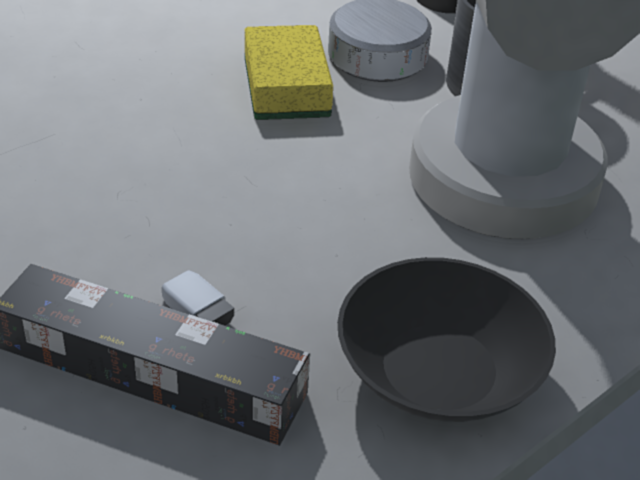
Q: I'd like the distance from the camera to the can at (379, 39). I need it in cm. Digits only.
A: 85.3
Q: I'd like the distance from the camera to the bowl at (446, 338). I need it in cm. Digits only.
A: 64.9
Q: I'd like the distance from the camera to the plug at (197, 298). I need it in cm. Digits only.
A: 65.1
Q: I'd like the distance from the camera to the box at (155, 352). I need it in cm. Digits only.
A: 58.7
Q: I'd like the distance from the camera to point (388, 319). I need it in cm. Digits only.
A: 65.0
